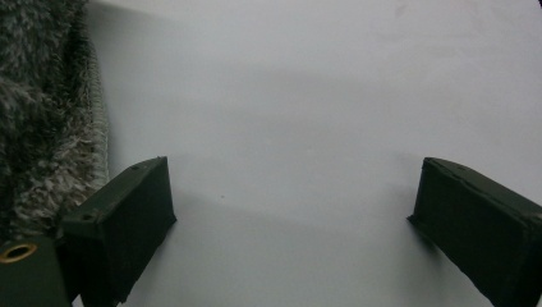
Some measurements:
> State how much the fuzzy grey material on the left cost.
Can't tell from the photo
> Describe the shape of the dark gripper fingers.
They are blocky and roughly rectangular.
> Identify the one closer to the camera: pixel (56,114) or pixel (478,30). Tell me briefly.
Closer: pixel (56,114)
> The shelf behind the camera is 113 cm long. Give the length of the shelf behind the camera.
The shelf is 113 cm long.
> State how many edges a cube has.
12 edges
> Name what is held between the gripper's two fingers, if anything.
Nothing
